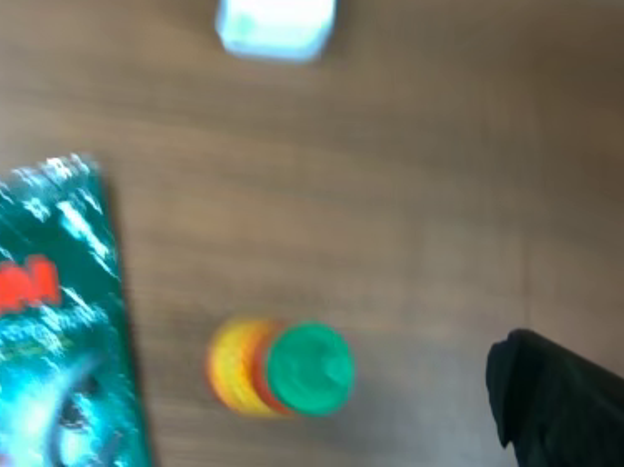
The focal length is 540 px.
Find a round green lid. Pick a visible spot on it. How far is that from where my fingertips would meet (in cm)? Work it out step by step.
Where the fingertips would meet: at (238, 359), depth ≈ 9.5 cm
Round green lid: at (310, 358), depth ≈ 25.2 cm
Forward = object depth − fingertip depth = 25.2 − 9.5 = 15.7 cm
Right of the fingertips ≈ 3.2 cm
Down from the fingertips ≈ 5.5 cm
Distance = √(forward² + right² + down²) = √(15.7² + 3.2² + 5.5²) = 16.9 cm
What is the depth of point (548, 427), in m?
0.084
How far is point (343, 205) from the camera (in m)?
0.451
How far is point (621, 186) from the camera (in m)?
0.521
